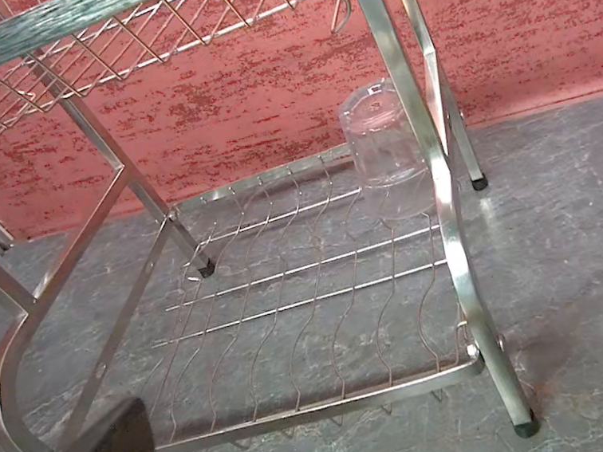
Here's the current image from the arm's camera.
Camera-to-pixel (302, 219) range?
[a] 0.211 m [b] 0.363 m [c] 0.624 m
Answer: c
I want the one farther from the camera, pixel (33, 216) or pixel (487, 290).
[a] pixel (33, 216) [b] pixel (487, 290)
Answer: a
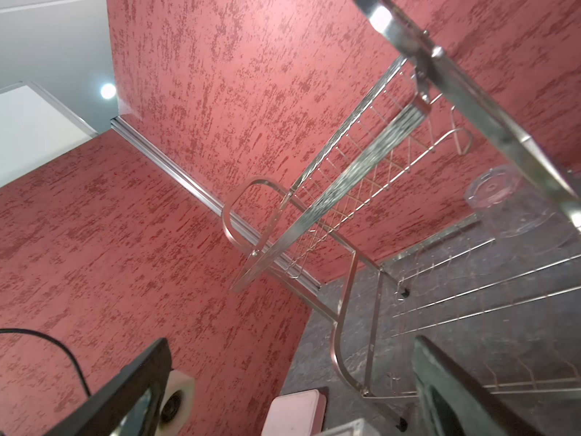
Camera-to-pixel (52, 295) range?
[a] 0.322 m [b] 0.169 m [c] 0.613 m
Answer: c
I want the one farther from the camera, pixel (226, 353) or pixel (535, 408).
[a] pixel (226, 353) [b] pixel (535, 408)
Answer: a
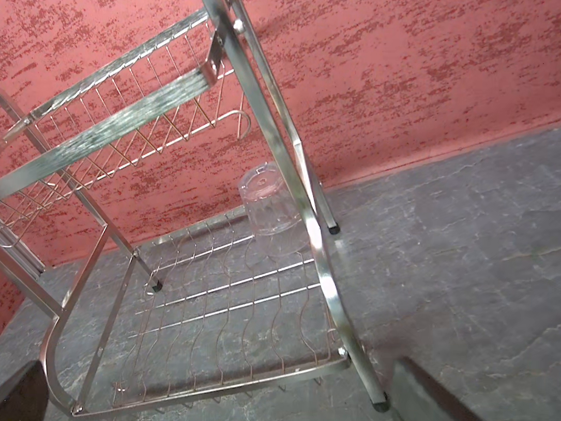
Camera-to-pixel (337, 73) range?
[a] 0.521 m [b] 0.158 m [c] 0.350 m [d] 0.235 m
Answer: a
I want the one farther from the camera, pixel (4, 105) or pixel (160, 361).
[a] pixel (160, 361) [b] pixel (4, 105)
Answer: a
